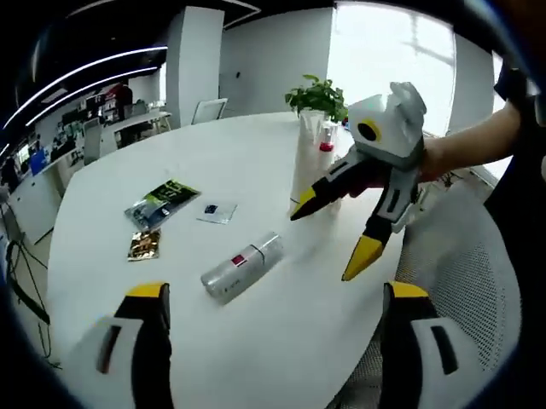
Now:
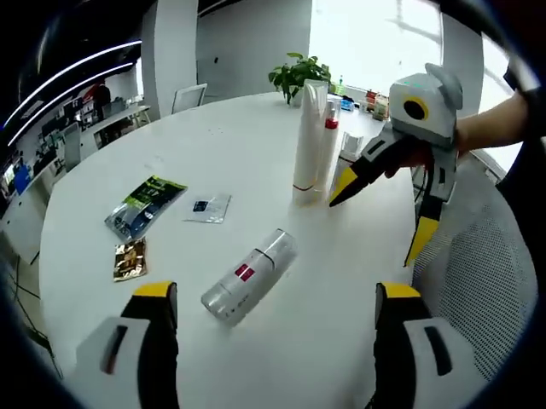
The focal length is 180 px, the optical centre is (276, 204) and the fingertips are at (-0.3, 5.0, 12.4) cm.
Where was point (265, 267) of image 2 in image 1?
[257, 260]
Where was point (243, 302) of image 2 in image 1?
[235, 285]
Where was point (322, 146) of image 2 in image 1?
[316, 166]
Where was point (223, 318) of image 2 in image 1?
[217, 296]
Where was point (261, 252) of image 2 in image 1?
[256, 248]
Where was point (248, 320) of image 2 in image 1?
[237, 301]
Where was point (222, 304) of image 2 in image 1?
[216, 284]
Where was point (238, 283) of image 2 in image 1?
[233, 269]
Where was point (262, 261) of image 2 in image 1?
[256, 255]
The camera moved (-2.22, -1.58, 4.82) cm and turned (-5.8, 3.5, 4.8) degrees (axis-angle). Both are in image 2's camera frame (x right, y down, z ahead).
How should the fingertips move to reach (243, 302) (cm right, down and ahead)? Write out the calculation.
Same point in image 1: (235, 285)
Lens distortion: significant, but it mostly cancels in the depth
Without the rotation = (235, 285) rotated by (5.8, -3.5, -4.8) degrees = (231, 268)
Shift in y = 268 - 302 = -34 px
Pixels from centre = 268 - 204 = 64 px
Depth = (focal length * move down - pixels from centre * move ahead) / shift = (180 * (-1.58) - 64 * 4.82) / (-34) = (-284.4 - 308.48) / (-34) = -592.88 / (-34) = 17.4 cm
Right of the camera ~ -3.6 cm
Down from the camera ~ 10.8 cm
From the fingertips = (right, down, depth) - fingertips = (-3.6, 10.8, 17.4) - (-0.3, 5.0, 12.4) = (-3.3, 5.8, 5.0) cm
Is that point where the fingertips would close? no
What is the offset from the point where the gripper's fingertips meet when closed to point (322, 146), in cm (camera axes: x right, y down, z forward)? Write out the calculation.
Same point in image 1: (316, 166)
Lens distortion: small
Without the rotation = (316, 166) rotated by (5.8, -3.5, -4.8) degrees = (301, 144)
Shift in x = 301 - 322 = -21 px
Pixels from centre = 301 - 276 = 25 px
Depth = (focal length * move right - pixels from centre * move ahead) / shift = (180 * (-2.22) - 25 * 4.82) / (-21) = (-399.6 - 120.5) / (-21) = -520.1 / (-21) = 24.8 cm
Right of the camera ~ 6.8 cm
Down from the camera ~ -8.5 cm
From the fingertips = (right, down, depth) - fingertips = (6.8, -8.5, 24.8) - (-0.3, 5.0, 12.4) = (7.1, -13.5, 12.4) cm
Is that point where the fingertips would close? no
